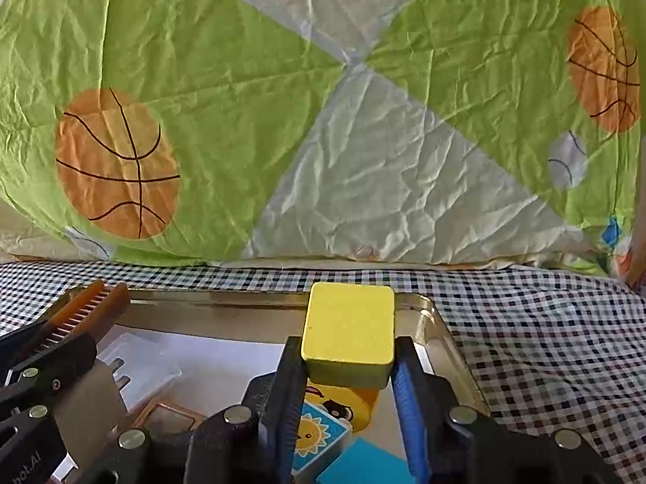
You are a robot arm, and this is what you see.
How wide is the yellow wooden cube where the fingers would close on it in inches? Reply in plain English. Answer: Roughly 1.1in.
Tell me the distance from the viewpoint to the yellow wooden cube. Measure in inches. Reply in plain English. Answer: Roughly 4.2in from the viewpoint.
